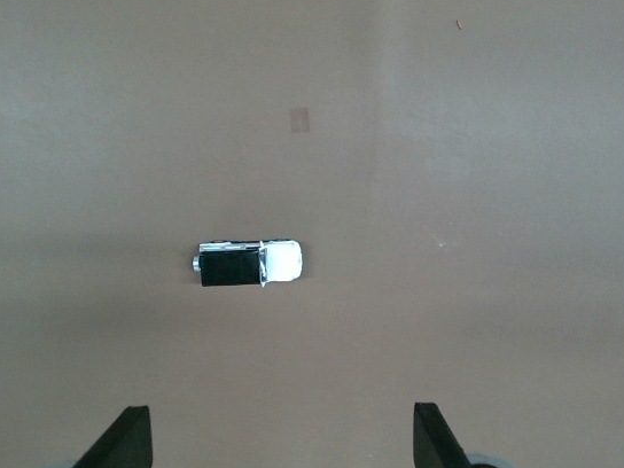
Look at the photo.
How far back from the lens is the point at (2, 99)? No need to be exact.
52 centimetres
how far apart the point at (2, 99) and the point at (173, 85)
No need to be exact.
20 centimetres
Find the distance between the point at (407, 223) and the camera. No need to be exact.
58 centimetres
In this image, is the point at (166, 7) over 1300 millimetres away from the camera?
no
